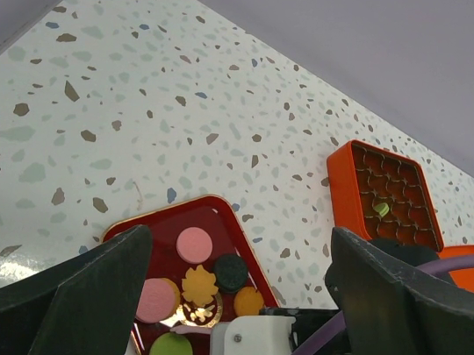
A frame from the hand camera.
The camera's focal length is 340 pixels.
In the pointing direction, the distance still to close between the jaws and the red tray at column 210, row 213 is 19 cm.
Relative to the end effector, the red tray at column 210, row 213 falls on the left.
